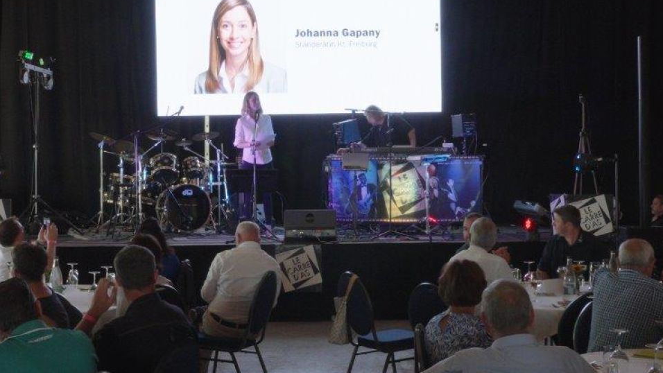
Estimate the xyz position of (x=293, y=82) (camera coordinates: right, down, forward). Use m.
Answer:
(-0.48, -1.34, 12.21)

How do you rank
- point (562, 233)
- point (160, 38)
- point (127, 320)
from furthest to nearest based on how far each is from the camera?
point (160, 38), point (562, 233), point (127, 320)

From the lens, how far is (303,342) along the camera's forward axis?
8.77 m

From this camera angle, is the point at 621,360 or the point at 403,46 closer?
the point at 621,360

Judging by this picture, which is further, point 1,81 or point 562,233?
point 1,81

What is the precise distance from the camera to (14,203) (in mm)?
12639

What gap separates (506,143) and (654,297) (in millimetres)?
8459

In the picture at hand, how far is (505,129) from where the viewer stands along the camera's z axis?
1295 centimetres

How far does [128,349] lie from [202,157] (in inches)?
340

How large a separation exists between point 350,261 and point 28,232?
12.1ft

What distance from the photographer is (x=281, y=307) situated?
31.8 feet

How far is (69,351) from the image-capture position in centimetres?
341

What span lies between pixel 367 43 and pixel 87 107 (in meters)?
3.81

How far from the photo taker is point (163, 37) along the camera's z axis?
481 inches

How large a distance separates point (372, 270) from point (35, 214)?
4452mm

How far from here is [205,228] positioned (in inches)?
461

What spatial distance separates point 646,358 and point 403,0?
853 cm

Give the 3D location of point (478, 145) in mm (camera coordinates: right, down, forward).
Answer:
(1961, -541, 12735)

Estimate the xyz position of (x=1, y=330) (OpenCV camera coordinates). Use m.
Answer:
(-1.21, 0.53, 3.49)

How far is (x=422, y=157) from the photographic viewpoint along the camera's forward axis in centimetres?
1122

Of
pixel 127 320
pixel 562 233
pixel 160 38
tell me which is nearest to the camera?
pixel 127 320

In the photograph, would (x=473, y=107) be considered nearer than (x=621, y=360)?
No

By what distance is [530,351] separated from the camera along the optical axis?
3.30 metres
